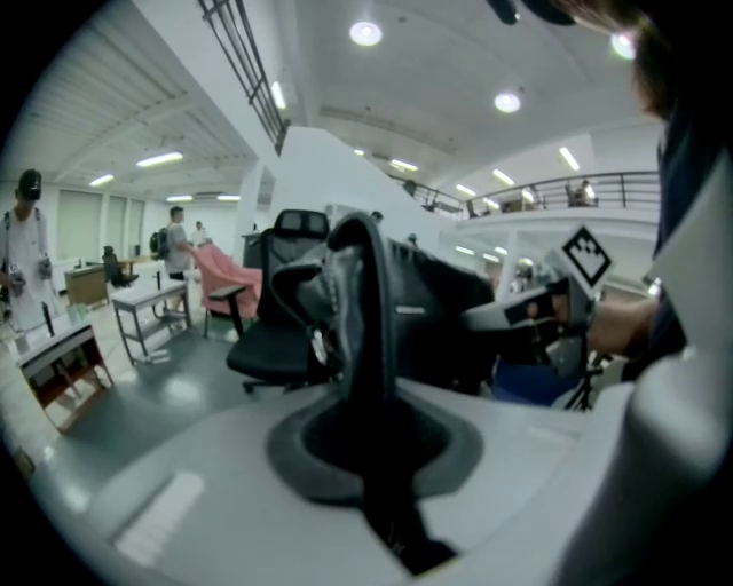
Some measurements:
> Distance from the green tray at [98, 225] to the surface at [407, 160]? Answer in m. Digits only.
not in view
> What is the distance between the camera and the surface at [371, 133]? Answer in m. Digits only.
3.54
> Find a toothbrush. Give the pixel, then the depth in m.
no toothbrush visible
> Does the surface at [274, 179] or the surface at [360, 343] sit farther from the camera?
surface at [274, 179]
